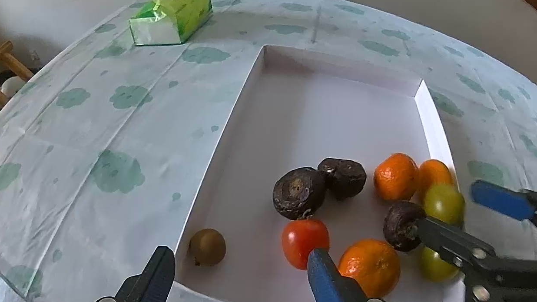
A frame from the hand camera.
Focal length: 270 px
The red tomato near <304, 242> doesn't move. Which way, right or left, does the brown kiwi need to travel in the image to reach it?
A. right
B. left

A

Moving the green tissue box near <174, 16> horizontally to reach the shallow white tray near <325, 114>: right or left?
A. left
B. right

B

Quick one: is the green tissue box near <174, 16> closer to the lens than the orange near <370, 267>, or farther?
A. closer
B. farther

B

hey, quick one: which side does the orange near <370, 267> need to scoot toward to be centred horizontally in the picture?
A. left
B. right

A

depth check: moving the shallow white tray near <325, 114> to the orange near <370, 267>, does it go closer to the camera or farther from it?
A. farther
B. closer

B

